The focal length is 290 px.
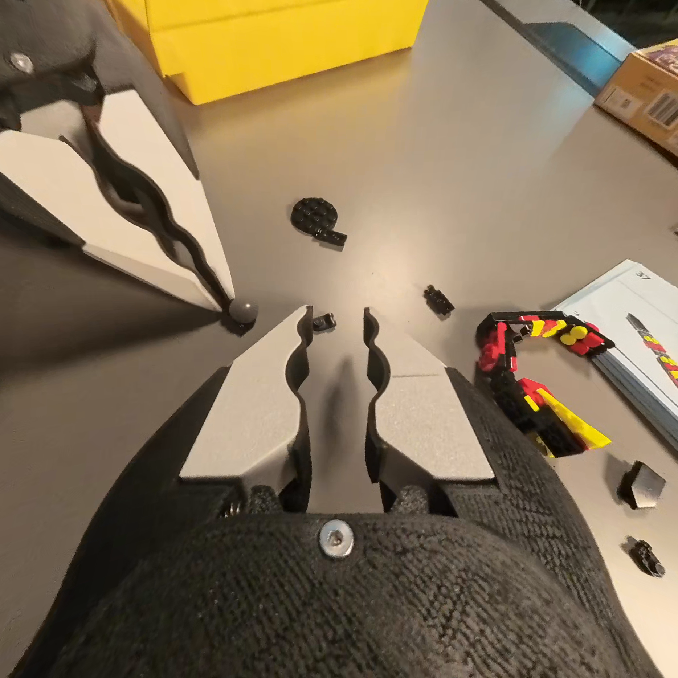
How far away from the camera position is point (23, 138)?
10.7 centimetres

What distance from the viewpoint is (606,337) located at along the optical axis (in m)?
0.17

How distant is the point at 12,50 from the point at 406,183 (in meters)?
0.22

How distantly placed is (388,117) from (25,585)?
377 mm

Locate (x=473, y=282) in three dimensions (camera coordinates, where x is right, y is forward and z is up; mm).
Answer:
(93, 202, 39)

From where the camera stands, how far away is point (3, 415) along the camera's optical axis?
0.14 meters

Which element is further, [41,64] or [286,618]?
[41,64]

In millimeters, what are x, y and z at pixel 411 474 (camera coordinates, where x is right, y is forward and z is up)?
(16, 66, -30)

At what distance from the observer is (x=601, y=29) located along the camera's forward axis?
16.58 inches

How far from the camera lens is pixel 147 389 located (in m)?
0.15

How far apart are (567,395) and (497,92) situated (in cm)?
33.1

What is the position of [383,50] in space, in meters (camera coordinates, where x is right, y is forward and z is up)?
(0.047, 0.307, 0.307)

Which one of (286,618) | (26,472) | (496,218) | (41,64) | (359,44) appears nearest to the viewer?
(286,618)

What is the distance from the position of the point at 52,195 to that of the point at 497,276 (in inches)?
9.56

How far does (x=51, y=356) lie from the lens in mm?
148

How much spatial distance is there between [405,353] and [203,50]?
0.27 metres

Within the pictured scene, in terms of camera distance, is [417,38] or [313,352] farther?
[417,38]

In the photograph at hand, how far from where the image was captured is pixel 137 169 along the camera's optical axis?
0.13 m

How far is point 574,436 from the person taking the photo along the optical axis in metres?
0.14

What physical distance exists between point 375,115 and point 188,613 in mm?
339

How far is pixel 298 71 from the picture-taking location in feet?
0.88

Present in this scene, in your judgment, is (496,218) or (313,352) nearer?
(313,352)

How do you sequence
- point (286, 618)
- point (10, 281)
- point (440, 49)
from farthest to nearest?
point (440, 49) → point (10, 281) → point (286, 618)
